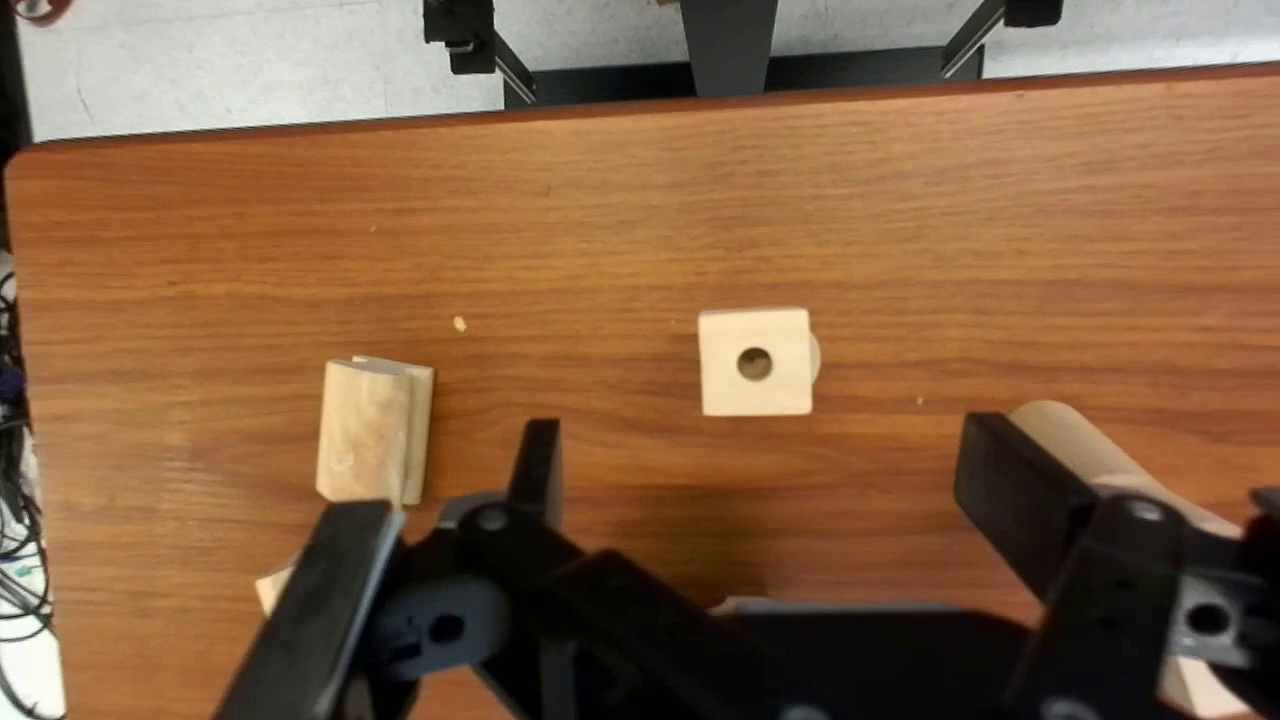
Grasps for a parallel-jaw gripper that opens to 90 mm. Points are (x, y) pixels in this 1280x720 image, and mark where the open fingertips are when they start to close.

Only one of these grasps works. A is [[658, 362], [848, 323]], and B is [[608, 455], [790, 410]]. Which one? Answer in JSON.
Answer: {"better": "A", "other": "finger_hits_object"}

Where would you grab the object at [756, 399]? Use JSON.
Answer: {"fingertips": [[672, 359], [833, 355]]}

